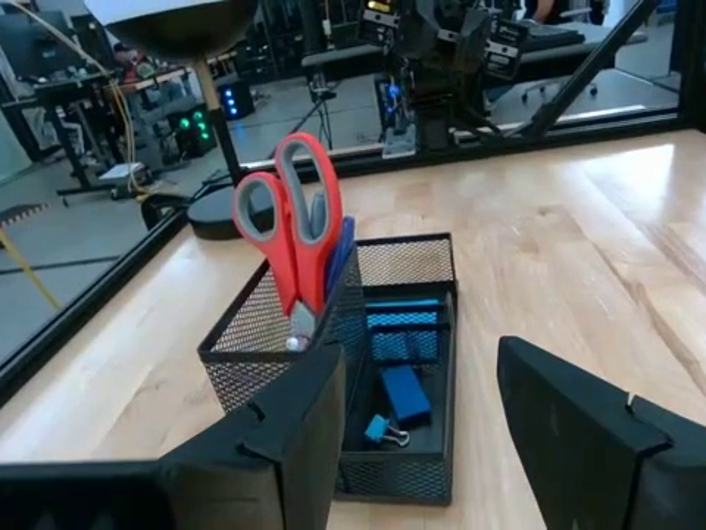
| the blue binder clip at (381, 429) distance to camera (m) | 0.28 |
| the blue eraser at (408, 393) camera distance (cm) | 30 |
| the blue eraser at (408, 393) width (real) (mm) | 22 |
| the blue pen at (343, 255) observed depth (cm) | 28 |
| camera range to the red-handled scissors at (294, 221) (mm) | 274 |
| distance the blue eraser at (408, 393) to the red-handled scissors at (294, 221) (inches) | 5 |
